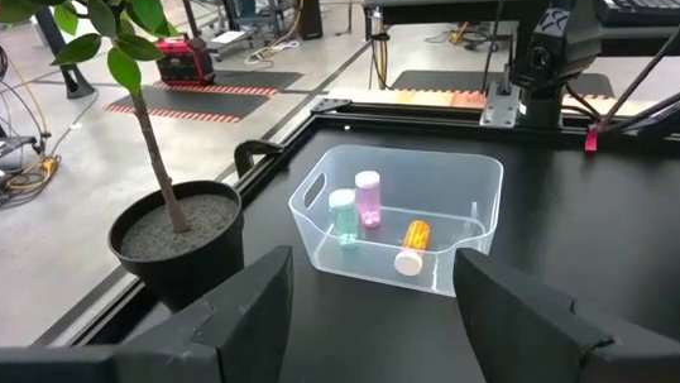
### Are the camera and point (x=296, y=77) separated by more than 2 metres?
Yes.

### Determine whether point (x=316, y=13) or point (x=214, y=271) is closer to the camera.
point (x=214, y=271)

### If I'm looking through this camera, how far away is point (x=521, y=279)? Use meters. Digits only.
0.08

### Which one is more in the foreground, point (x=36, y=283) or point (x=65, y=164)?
point (x=36, y=283)

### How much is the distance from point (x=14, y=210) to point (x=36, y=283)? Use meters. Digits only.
0.77

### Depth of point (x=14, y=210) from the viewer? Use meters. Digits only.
2.20

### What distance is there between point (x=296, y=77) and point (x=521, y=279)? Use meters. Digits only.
3.51

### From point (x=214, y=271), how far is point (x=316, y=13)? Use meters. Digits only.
4.31

